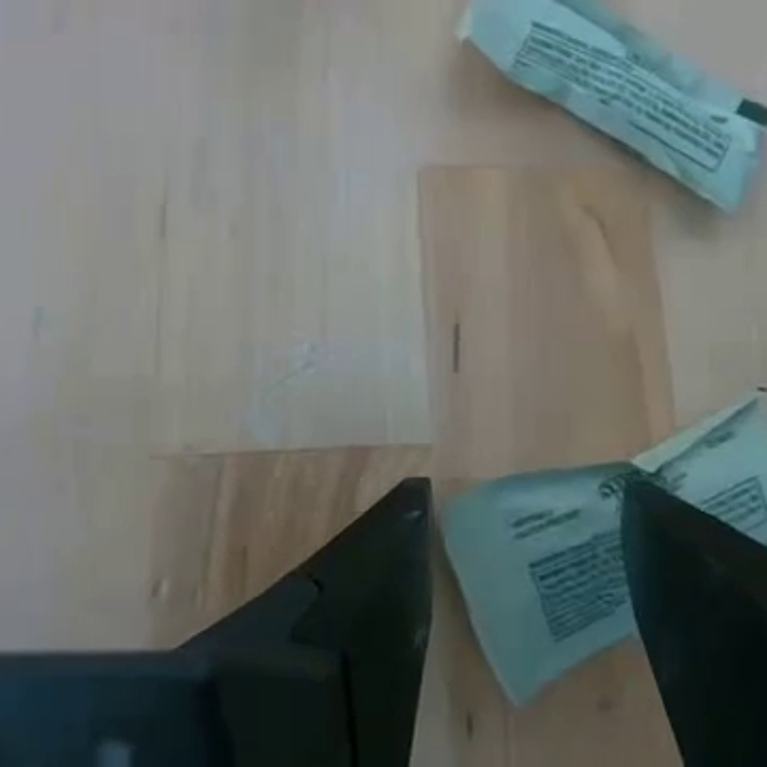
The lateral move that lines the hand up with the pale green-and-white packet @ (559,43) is 0.006m right.
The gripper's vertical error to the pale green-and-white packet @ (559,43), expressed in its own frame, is 0.072m up.
